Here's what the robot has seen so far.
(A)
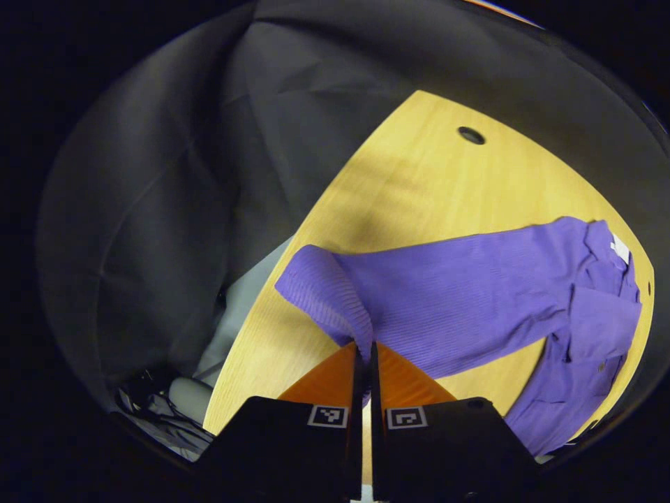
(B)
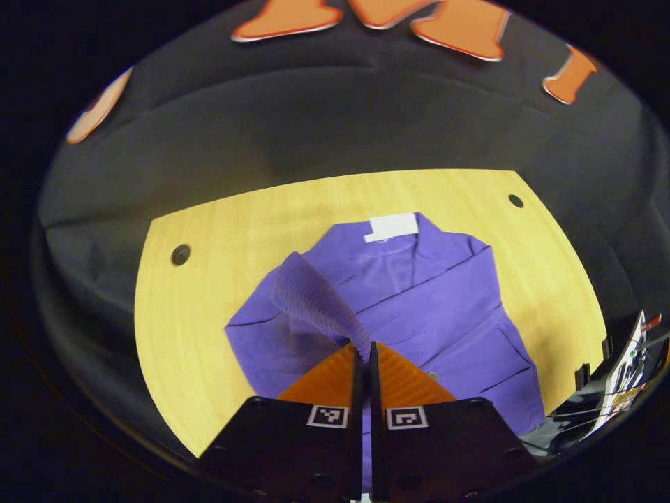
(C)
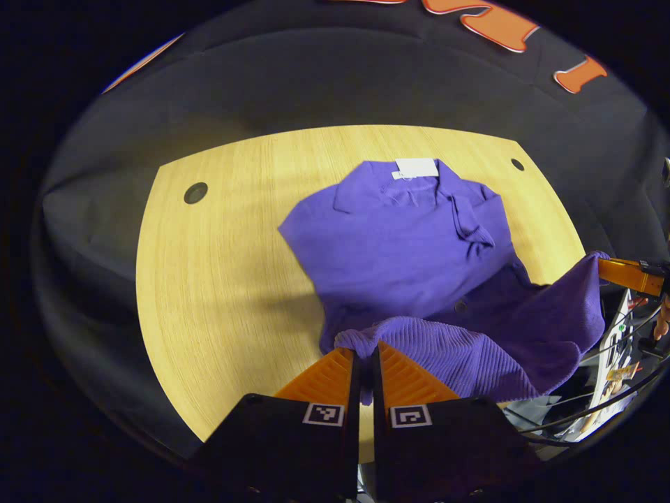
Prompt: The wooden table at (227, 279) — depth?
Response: 30.6 cm

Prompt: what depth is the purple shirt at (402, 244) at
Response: 33.0 cm

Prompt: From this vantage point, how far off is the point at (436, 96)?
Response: 33.2 cm

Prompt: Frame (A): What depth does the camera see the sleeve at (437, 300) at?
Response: 19.6 cm

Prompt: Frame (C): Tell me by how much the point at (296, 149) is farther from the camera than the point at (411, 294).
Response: 10.2 cm

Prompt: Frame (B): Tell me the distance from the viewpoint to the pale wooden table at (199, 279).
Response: 41.8 cm

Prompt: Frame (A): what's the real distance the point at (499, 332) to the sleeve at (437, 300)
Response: 8.5 cm

